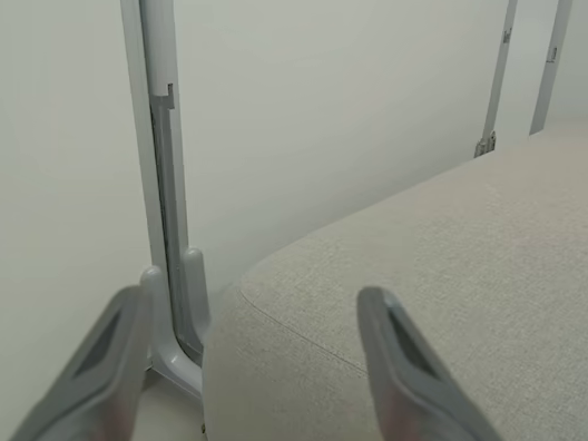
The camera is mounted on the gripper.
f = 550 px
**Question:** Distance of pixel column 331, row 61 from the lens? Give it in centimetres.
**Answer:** 98.2 centimetres

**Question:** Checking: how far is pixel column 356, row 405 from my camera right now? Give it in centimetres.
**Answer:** 45.1 centimetres

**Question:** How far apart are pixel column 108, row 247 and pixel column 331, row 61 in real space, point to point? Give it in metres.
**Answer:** 0.511 metres

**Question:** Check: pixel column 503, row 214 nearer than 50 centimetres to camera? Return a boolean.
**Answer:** false

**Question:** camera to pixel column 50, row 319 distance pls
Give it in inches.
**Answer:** 27.4 inches

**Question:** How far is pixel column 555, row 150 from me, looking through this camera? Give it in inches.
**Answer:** 37.6 inches

